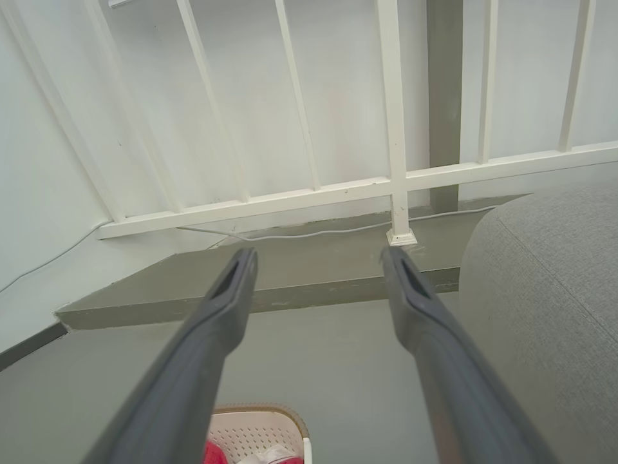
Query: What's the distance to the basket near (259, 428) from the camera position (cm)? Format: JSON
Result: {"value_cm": 46.3}
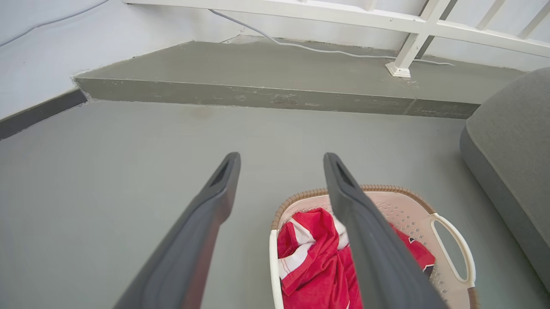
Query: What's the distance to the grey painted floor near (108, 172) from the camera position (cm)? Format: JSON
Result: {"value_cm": 47.5}
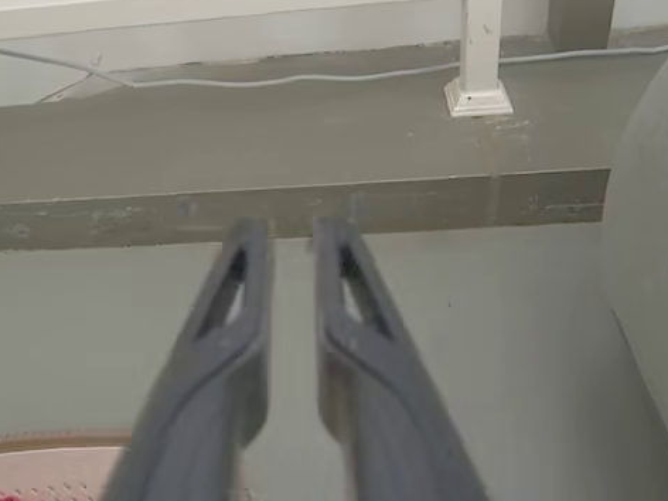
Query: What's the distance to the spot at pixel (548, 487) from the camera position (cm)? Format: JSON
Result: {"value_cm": 56.4}
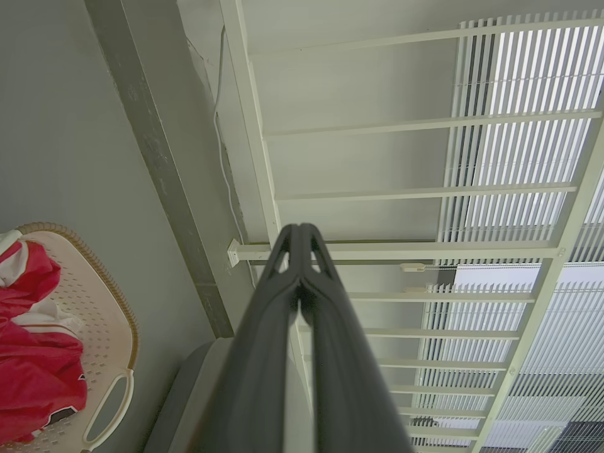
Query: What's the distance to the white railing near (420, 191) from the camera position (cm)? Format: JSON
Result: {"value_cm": 83.6}
